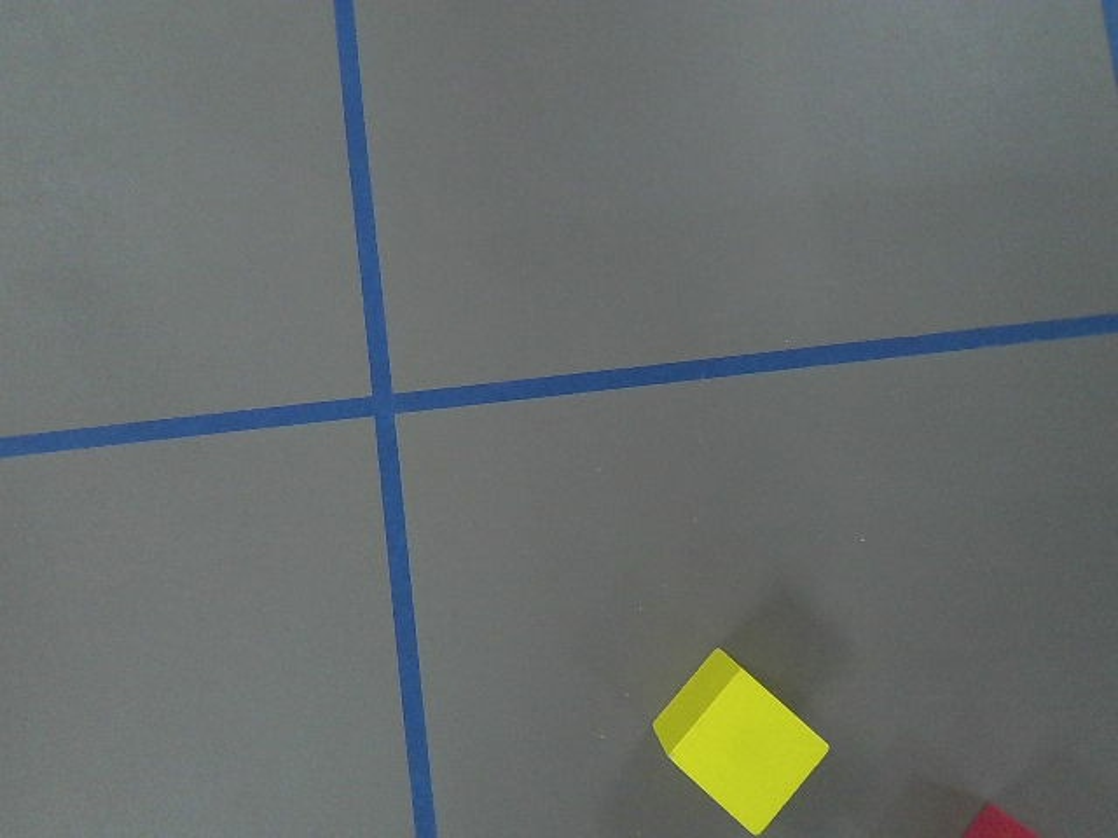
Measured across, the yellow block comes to 65mm.
